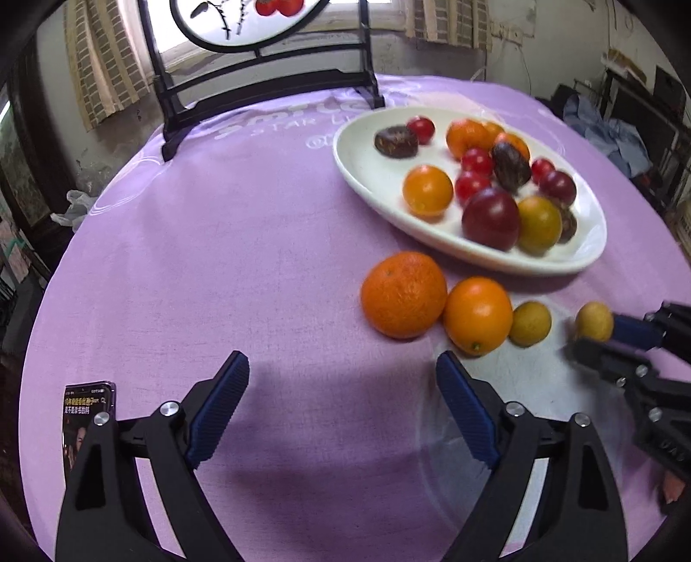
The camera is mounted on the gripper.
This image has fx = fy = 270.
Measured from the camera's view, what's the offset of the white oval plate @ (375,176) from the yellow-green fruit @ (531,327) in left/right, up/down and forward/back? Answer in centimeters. Left by 7.2 centimetres, up by 11.3 centimetres, forward by 9.6 centimetres
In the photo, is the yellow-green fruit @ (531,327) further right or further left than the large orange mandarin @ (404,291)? Right
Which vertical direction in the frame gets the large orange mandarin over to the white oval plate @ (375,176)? Up
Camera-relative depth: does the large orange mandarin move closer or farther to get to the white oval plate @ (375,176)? Farther
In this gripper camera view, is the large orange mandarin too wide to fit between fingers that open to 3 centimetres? Yes
